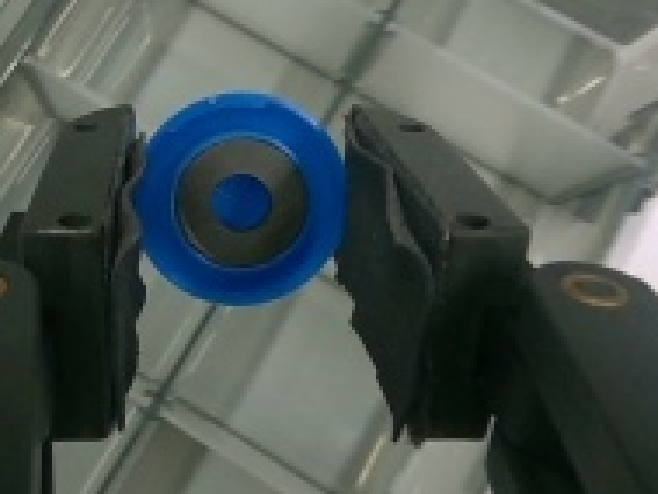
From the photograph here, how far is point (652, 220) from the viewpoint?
220mm

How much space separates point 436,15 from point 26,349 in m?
0.180

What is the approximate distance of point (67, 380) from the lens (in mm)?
77

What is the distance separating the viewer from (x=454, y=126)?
0.202m

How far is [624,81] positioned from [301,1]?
0.093m

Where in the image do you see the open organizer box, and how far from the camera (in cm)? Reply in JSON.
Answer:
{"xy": [426, 8], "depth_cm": 21.6}

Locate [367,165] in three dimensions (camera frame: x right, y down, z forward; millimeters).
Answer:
(4, -10, 96)

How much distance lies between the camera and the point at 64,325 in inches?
2.94

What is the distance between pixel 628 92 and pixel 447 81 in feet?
0.185

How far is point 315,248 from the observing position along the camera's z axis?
98mm

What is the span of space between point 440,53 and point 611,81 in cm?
7.1

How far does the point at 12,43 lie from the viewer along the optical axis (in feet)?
0.531

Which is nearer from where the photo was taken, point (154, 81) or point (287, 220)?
point (287, 220)

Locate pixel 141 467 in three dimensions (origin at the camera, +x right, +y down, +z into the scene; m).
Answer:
(-0.047, 0.055, 0.187)

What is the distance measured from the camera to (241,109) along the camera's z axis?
3.63 inches

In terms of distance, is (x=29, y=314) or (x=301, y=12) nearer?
(x=29, y=314)

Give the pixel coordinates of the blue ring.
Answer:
(238, 200)

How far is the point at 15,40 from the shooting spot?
162 millimetres
